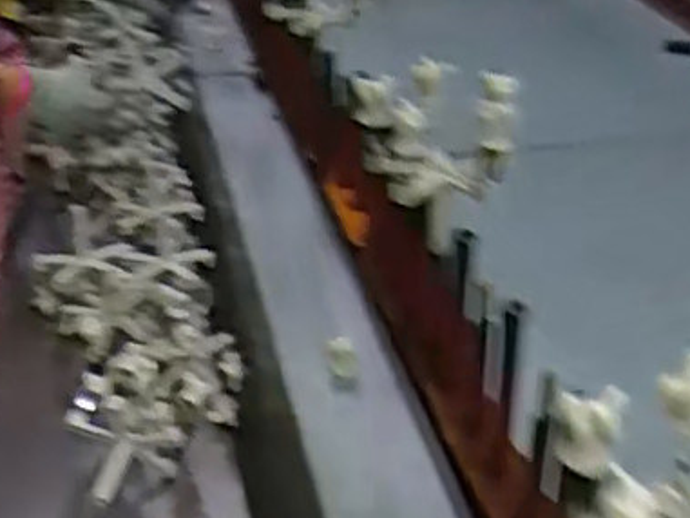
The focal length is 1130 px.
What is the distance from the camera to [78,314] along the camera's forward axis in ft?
4.078

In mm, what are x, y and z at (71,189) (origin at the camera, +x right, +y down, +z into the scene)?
(-370, -94, 1560)

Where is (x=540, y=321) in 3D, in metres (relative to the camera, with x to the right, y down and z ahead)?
(0.232, 0.074, 1.331)

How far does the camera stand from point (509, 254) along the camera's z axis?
1.289m

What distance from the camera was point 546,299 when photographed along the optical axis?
4.293ft

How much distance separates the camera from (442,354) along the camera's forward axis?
876 mm

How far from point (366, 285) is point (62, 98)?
0.557 meters

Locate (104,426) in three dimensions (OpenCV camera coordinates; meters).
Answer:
(-0.224, 0.156, 1.063)

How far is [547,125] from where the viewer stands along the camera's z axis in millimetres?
1299

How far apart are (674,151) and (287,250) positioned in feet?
1.541

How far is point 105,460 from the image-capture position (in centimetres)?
106.9

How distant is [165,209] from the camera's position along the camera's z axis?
140.6 cm

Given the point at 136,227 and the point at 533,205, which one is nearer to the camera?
the point at 533,205

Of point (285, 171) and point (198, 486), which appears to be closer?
point (198, 486)

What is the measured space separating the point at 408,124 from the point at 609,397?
0.337 meters

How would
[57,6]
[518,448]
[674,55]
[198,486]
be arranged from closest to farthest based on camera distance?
[518,448], [198,486], [674,55], [57,6]

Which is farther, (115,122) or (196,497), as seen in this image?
(115,122)

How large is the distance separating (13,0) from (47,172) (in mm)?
303

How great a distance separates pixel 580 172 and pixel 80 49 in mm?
939

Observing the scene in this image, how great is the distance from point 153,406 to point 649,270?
0.599 metres

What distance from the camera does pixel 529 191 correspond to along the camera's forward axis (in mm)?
1280

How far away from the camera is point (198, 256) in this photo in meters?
1.316

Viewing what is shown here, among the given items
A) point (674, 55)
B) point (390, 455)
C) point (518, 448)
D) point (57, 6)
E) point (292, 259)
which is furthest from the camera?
point (57, 6)
